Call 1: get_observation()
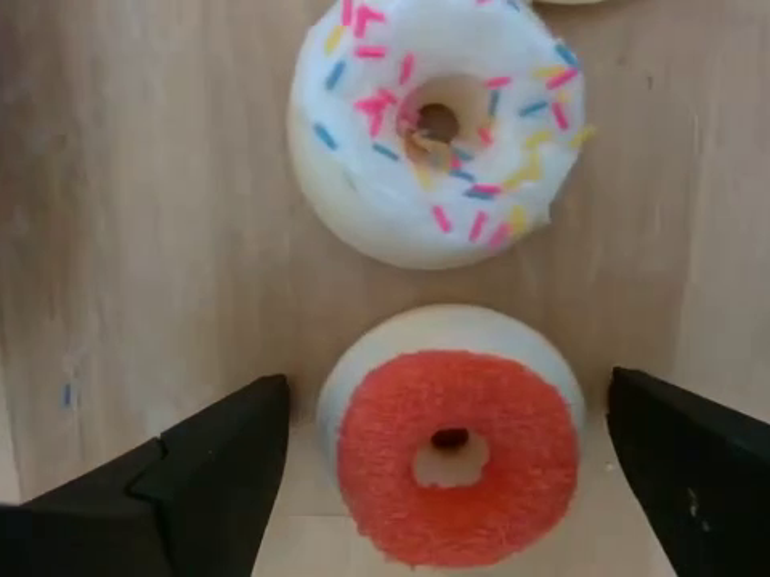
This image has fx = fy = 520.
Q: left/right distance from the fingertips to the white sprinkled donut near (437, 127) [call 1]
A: 0.003 meters left, roughly.
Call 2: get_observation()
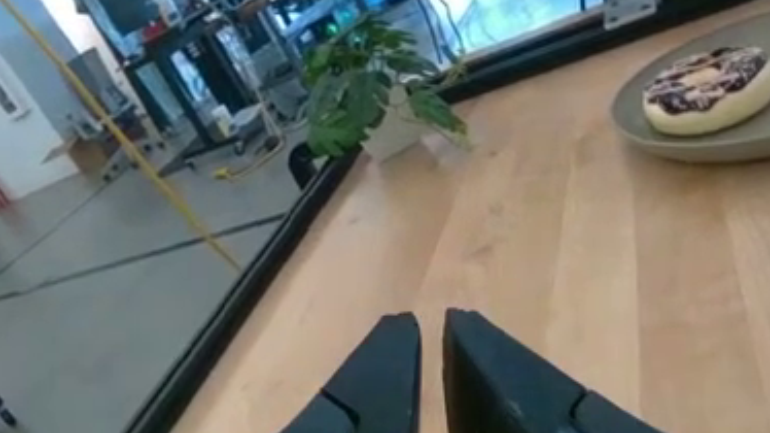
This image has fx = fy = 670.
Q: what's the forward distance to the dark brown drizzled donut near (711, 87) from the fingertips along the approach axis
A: About 0.334 meters, forward only.
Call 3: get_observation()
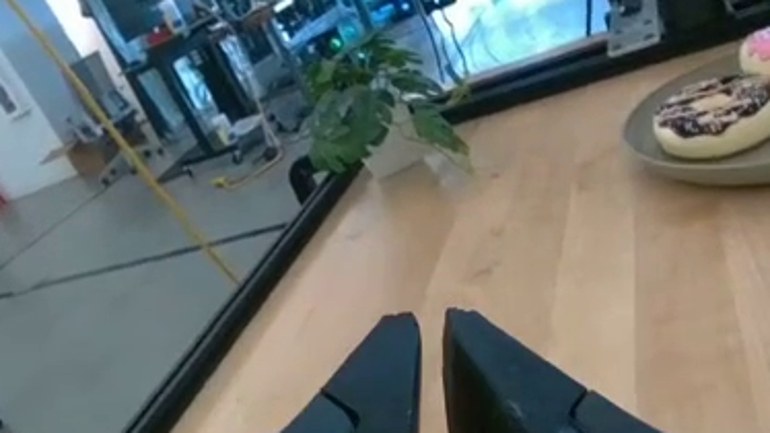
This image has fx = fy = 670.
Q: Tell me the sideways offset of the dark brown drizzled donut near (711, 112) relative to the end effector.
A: 0.222 meters right.
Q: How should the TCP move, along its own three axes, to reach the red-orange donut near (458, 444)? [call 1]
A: Estimate: 0.002 meters right, 0.005 meters down and 0.014 meters back.
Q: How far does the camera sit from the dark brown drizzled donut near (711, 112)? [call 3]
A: It's about 0.442 meters away.
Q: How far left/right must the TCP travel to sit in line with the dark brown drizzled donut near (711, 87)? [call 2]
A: It comes to 0.214 meters right.
